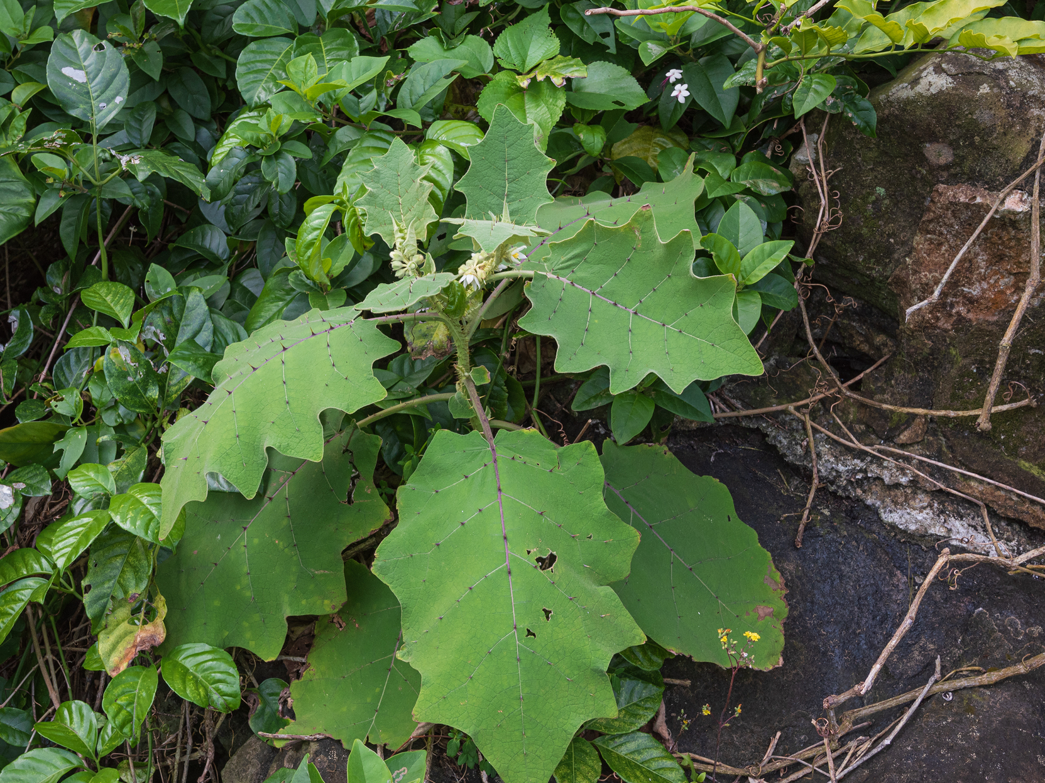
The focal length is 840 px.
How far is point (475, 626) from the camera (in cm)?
49.5
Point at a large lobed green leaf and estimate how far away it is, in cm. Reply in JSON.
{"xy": [510, 595], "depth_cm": 49.6}
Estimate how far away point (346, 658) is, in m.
0.618
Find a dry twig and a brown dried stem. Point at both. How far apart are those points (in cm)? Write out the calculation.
Dry twig: pixel (891, 643), depth ≈ 55.9 cm
Brown dried stem: pixel (878, 748), depth ≈ 57.8 cm
Offset in the image plane ≈ 7.7 cm
Depth offset = 57.8 - 55.9 = 1.9 cm
Straight-line distance = √(offset in the image plane² + depth offset²) = √(7.7² + 1.9²) = 7.9 cm
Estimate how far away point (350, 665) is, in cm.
61.6
